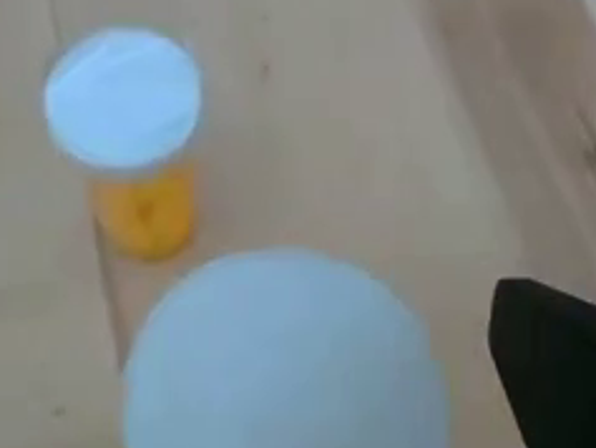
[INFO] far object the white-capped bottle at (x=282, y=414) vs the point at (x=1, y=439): point at (x=1, y=439)
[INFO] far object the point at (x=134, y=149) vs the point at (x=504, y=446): point at (x=504, y=446)
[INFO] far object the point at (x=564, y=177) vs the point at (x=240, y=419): point at (x=564, y=177)
